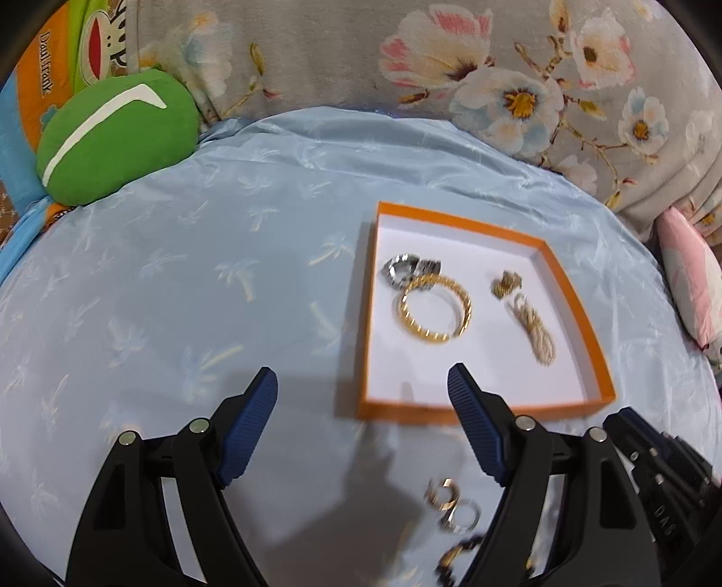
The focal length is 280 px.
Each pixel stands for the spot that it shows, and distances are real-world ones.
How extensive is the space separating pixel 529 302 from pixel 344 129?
0.368 metres

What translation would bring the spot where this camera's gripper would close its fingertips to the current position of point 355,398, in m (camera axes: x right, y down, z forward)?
(-0.003, 0.029, 0.032)

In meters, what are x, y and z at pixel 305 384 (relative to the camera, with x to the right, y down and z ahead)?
(-0.034, 0.056, 0.164)

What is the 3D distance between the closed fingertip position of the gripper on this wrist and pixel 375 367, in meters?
0.052

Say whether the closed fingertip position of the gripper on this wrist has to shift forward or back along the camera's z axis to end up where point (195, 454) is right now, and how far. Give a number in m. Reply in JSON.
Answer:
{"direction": "back", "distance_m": 0.074}

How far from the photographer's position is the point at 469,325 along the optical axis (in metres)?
0.215

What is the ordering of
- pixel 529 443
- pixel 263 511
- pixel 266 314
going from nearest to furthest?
pixel 529 443, pixel 263 511, pixel 266 314

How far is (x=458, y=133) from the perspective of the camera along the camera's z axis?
39.4 centimetres

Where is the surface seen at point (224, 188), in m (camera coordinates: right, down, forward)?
(-0.180, -0.140, 0.318)

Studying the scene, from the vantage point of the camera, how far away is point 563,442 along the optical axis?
0.199 feet

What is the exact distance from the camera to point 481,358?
0.636 ft

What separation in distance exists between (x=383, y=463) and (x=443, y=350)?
0.093 m

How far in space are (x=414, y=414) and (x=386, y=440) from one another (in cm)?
2.4

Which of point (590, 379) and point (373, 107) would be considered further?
point (373, 107)

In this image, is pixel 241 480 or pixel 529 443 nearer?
pixel 529 443

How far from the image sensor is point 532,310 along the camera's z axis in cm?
21.7

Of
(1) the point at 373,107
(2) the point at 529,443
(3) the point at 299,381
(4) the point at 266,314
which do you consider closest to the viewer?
(2) the point at 529,443

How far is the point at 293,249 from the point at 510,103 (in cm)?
45.7

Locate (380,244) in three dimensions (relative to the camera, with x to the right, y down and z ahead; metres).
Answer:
(0.020, -0.049, 0.273)

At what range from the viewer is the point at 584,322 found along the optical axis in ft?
0.652

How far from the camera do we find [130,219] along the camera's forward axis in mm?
256

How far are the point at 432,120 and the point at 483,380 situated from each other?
0.410 meters

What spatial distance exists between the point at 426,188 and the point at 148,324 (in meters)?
0.376

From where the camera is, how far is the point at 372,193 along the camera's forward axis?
1.127ft

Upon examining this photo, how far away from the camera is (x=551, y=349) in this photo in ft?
0.654

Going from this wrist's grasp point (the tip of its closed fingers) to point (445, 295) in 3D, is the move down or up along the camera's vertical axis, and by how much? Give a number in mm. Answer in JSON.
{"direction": "up", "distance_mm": 34}

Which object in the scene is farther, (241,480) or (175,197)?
(175,197)
